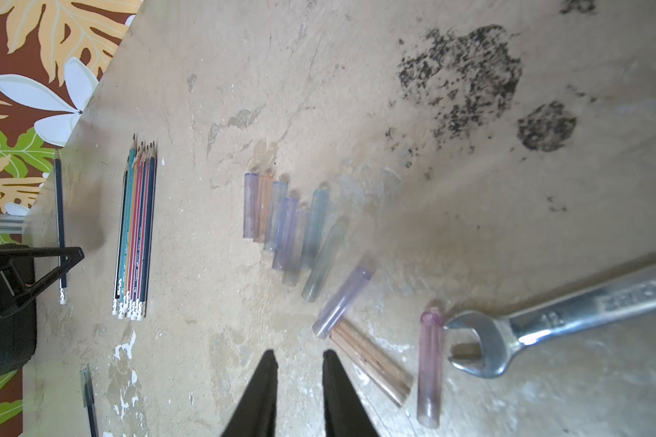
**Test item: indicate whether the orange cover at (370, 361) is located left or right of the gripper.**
right

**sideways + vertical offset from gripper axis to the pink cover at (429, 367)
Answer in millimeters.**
65 mm to the right; 28 mm down

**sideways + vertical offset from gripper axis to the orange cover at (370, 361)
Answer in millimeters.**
40 mm to the right; 40 mm down

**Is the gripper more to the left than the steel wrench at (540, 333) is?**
yes

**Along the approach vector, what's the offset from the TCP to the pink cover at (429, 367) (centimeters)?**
around 1.9 cm

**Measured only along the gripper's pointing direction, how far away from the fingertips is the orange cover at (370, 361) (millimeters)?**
around 31 mm

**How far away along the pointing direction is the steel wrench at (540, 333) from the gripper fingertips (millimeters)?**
around 10 mm

